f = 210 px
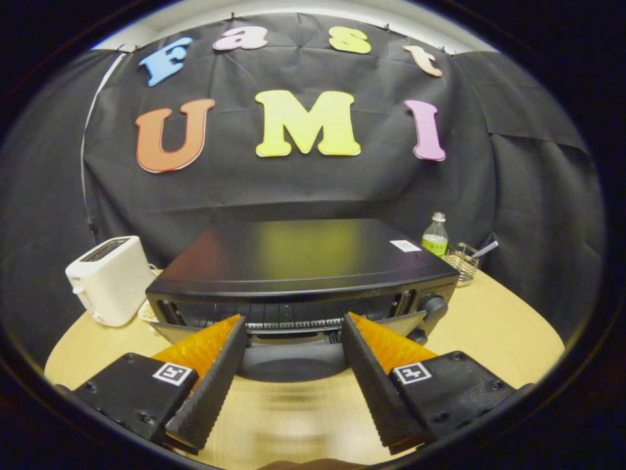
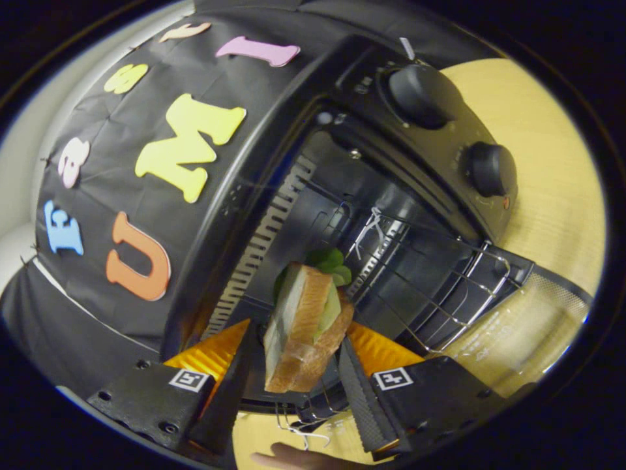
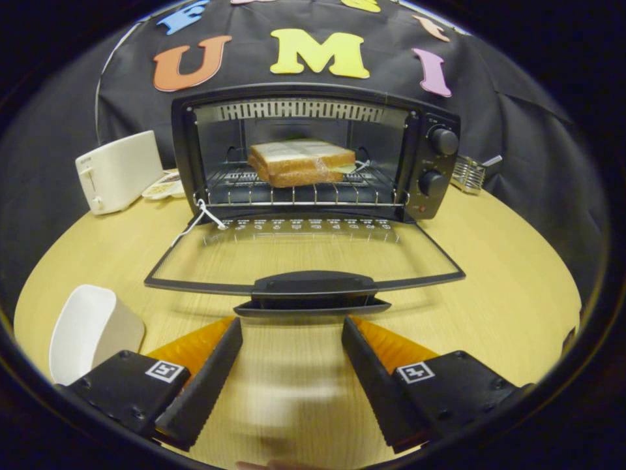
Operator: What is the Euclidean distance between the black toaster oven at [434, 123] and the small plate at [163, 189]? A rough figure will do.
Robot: About 46 cm, straight-line.
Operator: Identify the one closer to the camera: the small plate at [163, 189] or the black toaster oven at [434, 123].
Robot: The black toaster oven, it seems.
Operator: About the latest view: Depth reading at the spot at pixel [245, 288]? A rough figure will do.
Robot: Approximately 14 cm.
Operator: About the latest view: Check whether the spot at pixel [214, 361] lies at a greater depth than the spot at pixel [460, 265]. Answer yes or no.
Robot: No
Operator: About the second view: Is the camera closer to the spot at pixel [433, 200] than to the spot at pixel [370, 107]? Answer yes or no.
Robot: No
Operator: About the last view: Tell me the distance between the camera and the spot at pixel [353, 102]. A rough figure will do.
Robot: 18 cm from the camera.
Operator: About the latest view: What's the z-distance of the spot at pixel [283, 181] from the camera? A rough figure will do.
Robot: I'd say 20 cm.
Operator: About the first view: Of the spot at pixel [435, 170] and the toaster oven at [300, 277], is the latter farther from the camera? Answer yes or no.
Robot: No
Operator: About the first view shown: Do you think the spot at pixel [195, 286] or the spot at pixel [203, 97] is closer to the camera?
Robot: The spot at pixel [195, 286], it seems.
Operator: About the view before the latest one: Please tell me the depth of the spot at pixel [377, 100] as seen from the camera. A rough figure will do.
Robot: 7 cm or so.
